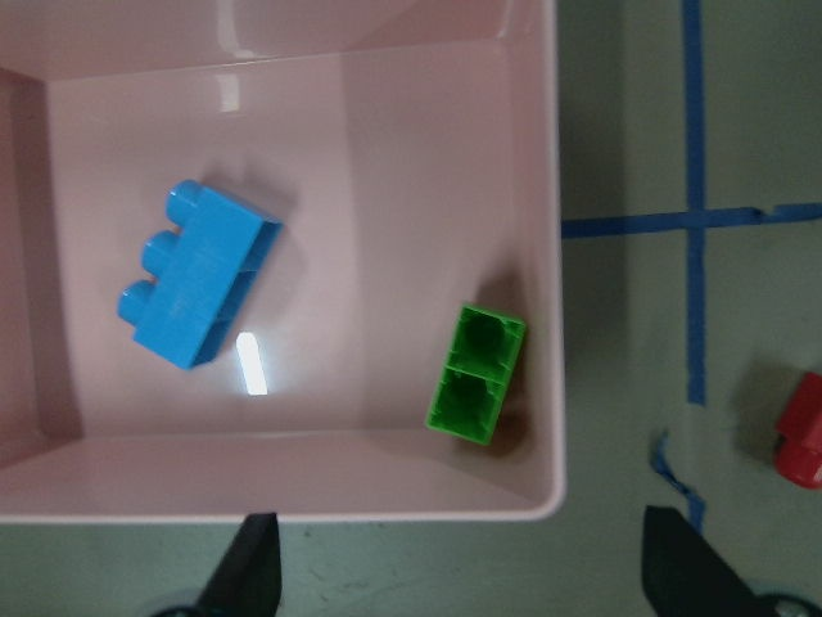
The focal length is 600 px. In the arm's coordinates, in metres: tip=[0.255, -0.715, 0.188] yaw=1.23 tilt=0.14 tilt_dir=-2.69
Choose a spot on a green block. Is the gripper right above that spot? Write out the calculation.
Green block: pixel (486, 343)
Where the gripper would land: (467, 419)
Offset right in the picture ~ 0.010 m
Offset up in the picture ~ 0.037 m
Picture right, in the arm's axes = (cos(yaw), sin(yaw)) = (cos(1.23), sin(1.23)) = (0.334, 0.942)
Picture up, in the arm's axes = (-sin(yaw), cos(yaw)) = (-0.942, 0.334)
Move = offset right * picture right + offset up * picture up = 0.010 * (0.334, 0.942) + 0.037 * (-0.942, 0.334) = (-0.032, 0.022) m
Goal = tip + move = (0.255, -0.715) + (-0.032, 0.022) = (0.223, -0.693) m
Distance to move = sqrt((-0.032)**2 + 0.022**2) = 0.039 m
Lined up (within 0.02 m)? 0.039 >= 0.02, so no
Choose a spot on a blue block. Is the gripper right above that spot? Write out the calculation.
Blue block: pixel (207, 264)
Where the gripper would land: (467, 419)
Offset right in the picture ~ -0.137 m
Offset up in the picture ~ 0.082 m
Picture right, in the arm's axes = (cos(yaw), sin(yaw)) = (cos(1.23), sin(1.23)) = (0.334, 0.942)
Picture up, in the arm's axes = (-sin(yaw), cos(yaw)) = (-0.942, 0.334)
Move = offset right * picture right + offset up * picture up = -0.137 * (0.334, 0.942) + 0.082 * (-0.942, 0.334) = (-0.123, -0.102) m
Goal = tip + move = (0.255, -0.715) + (-0.123, -0.102) = (0.132, -0.817) m
Distance to move = sqrt((-0.123)**2 + (-0.102)**2) = 0.160 m
Lined up (within 0.02 m)? 0.160 >= 0.02, so no
